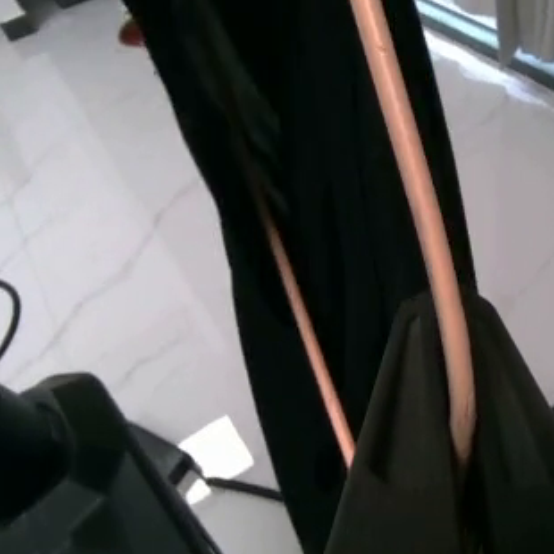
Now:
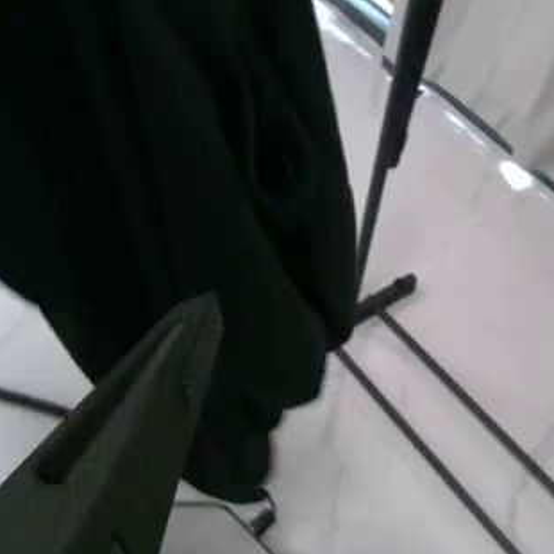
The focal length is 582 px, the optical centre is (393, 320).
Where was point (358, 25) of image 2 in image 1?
[550, 88]
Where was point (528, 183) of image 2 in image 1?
out of view
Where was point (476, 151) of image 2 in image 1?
out of view
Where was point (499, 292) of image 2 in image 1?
out of view
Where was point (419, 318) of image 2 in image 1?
out of view
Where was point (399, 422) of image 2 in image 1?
out of view
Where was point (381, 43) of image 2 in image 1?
out of view
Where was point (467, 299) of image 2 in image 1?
out of view
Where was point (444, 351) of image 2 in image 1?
out of view
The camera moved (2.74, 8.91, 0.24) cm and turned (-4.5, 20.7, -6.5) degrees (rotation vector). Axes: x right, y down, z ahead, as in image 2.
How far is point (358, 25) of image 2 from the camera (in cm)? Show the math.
In image 1: (550, 88)
Lens distortion: small
Corrected for the turn = (550, 88) rotated by (4.5, -20.7, 6.5) degrees = (365, 51)
Parallax in y = 51 − 25 = 26 px
Pixels from centre = 51 − 320 = -269 px
Depth = (focal length × move down − pixels from centre × move ahead) / parallax = (582 × 8.91 − (-269) × 0.24) / 26 = (5185.62 − (-64.56)) / 26 = 5250.18 / 26 = 201.9 cm
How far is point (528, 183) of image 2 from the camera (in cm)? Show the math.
In image 1: out of view, so can't triangulate
Depth ≈ 176.2 cm
